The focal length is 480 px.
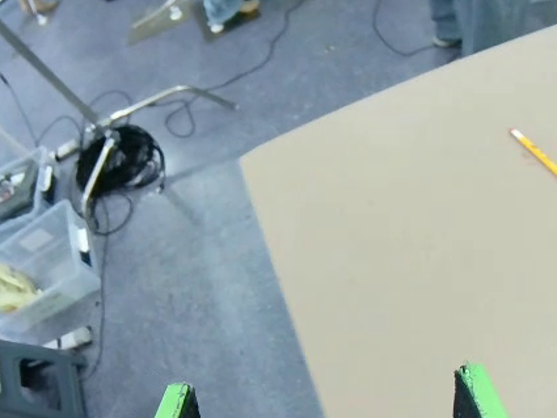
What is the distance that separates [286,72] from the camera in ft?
6.259

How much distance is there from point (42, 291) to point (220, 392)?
3.134 ft

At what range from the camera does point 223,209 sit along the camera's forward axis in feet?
5.634

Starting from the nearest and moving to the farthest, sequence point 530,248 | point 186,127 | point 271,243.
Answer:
point 530,248 < point 271,243 < point 186,127

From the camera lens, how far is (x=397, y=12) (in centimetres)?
187.1

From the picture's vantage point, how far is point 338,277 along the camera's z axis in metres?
0.510

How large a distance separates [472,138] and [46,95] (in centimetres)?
262.8

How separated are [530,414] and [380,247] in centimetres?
24.0

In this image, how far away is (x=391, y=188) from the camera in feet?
1.767

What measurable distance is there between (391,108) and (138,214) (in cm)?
145.0

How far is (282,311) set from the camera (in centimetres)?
147.5

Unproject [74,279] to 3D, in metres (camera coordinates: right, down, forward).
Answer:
(-0.774, 0.252, 1.667)

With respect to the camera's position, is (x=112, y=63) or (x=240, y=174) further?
(x=112, y=63)

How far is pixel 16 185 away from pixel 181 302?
3.545ft

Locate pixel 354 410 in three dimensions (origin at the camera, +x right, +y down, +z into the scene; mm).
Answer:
(75, 202, 442)

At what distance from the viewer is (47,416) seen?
1.302 m

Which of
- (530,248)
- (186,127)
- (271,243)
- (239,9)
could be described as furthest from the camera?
(239,9)

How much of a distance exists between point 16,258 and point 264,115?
1.229m

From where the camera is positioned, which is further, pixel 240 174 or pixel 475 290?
pixel 240 174

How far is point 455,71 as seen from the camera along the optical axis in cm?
58.5

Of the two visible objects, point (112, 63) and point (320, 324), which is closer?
point (320, 324)

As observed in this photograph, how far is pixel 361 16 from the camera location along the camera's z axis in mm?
1923

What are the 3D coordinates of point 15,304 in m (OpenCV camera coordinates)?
(-1.051, 0.354, 1.660)
